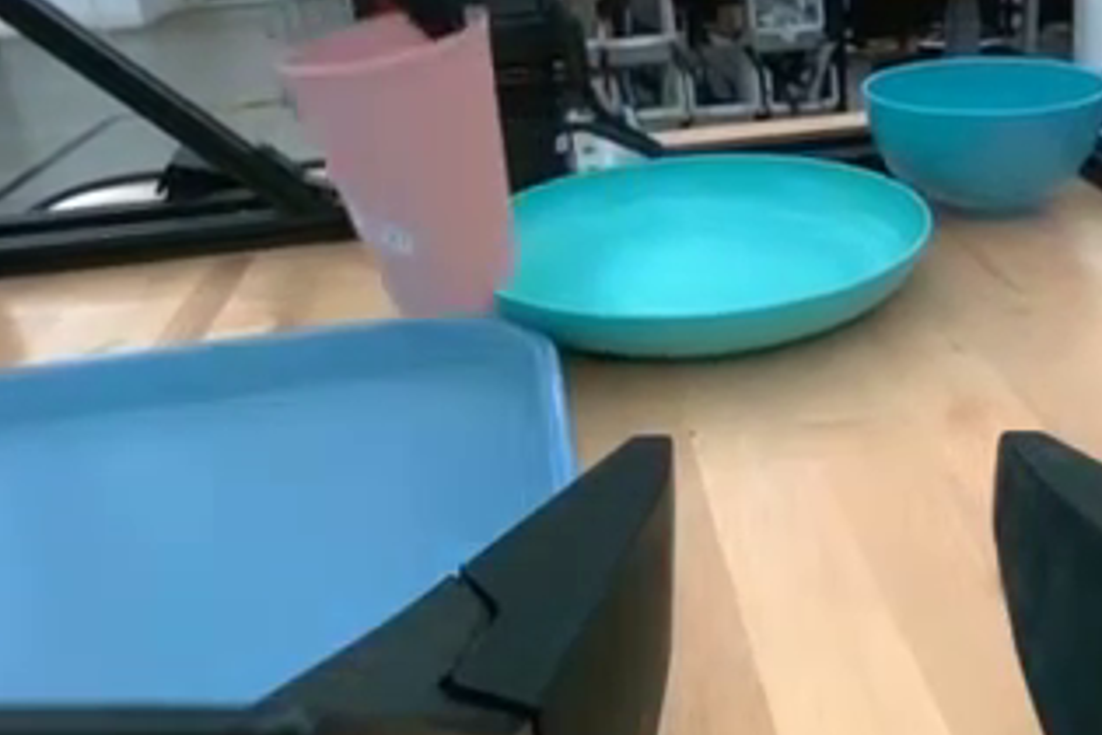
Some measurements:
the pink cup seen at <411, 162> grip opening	7 cm
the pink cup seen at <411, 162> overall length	13 cm
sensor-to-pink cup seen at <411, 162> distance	44 cm
